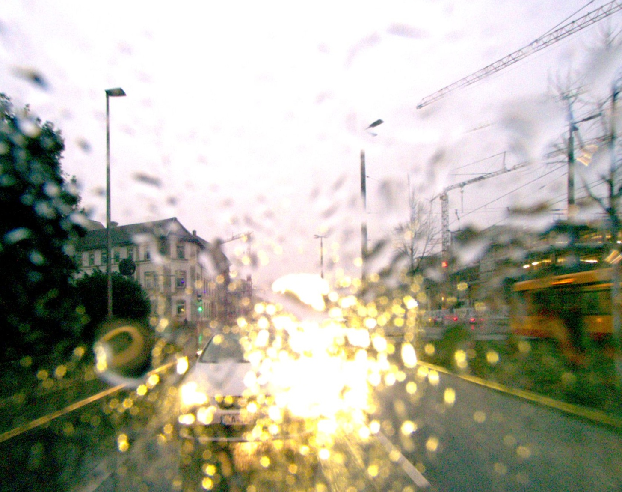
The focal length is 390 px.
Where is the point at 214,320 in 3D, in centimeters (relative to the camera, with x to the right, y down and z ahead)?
(-1756, 1337, 6851)

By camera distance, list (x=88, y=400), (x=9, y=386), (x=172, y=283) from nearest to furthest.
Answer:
(x=9, y=386) < (x=88, y=400) < (x=172, y=283)

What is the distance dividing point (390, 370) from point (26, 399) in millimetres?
9130

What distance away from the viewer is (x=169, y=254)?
50.0 metres

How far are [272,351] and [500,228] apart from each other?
87.0 meters

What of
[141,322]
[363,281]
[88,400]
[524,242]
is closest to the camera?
[88,400]

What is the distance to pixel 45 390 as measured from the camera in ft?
23.0

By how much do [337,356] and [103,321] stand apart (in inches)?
385

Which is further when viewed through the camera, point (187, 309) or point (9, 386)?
point (187, 309)

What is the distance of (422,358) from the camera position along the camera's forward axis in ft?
42.2

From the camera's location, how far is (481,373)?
31.8 ft

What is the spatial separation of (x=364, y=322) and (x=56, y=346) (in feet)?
52.8

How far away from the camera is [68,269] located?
10.6 metres

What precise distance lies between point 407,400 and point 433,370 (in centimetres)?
362

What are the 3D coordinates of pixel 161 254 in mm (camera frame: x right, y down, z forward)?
(-19783, 1179, 50394)

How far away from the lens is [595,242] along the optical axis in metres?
68.0

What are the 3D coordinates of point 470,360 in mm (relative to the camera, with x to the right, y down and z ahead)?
(5211, 3771, 12886)

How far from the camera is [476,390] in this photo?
8.20 metres

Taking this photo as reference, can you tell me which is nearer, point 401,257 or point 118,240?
point 401,257

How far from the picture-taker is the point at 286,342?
5.75 m

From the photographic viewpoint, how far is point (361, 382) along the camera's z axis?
9.50 m

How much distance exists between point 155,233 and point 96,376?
47.2 meters
